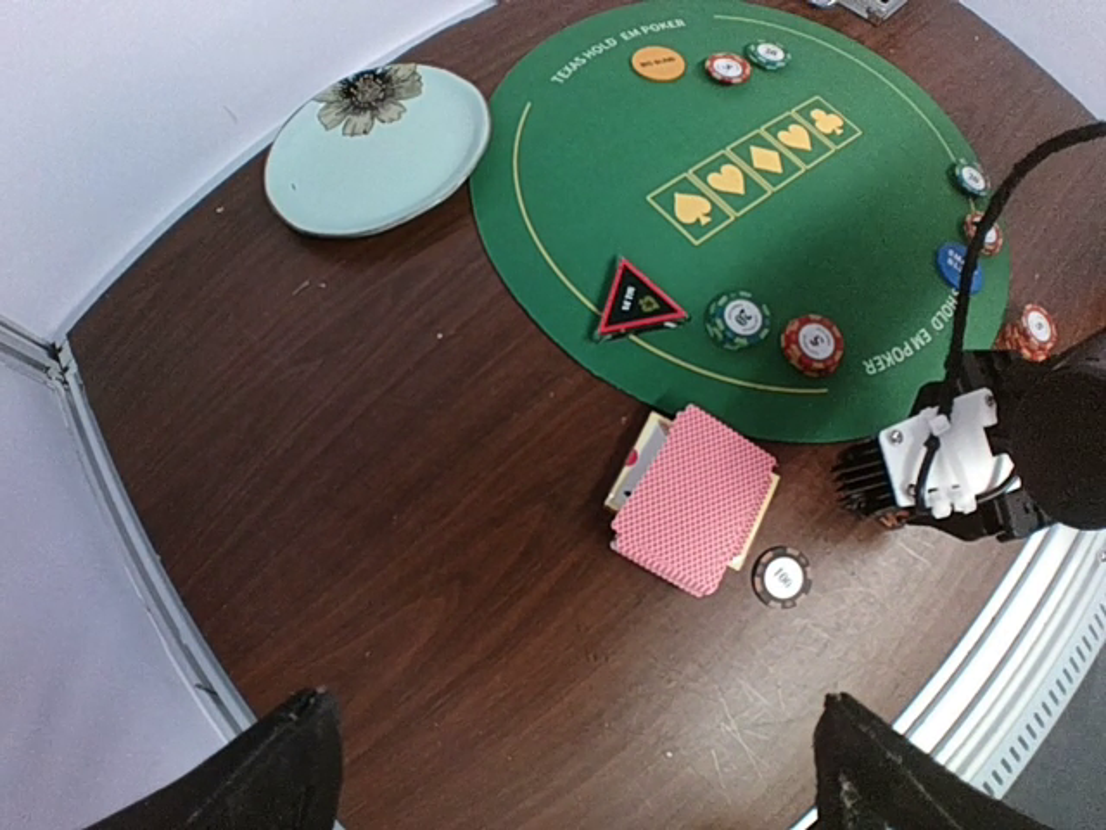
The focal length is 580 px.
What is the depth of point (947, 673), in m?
0.32
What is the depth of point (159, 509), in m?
0.37
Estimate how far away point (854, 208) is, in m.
0.42
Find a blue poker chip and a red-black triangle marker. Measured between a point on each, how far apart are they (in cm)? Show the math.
Blue poker chip: at (946, 258), depth ≈ 39.8 cm
Red-black triangle marker: at (640, 306), depth ≈ 38.4 cm
Offset in the image plane ≈ 27.2 cm
Depth offset = 39.8 − 38.4 = 1.4 cm
Total distance = √(offset in the image plane² + depth offset²) = √(27.2² + 1.4²) = 27.2 cm
